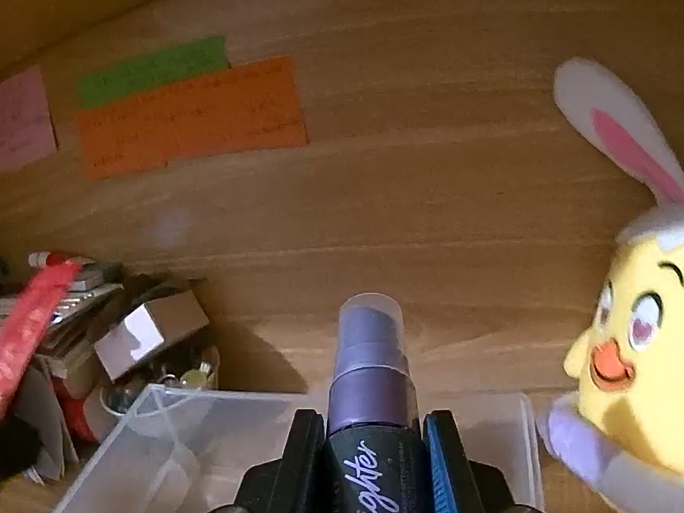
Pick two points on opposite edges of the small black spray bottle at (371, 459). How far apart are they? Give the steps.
Actual span ≈ 2.3 cm
Edge pixels: (325, 458), (428, 462)
Span in pixels = √((428 - 325)² + (462 - 458)²) = 103 px
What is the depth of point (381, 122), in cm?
31.0
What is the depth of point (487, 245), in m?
0.336
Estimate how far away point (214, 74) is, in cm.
31.2
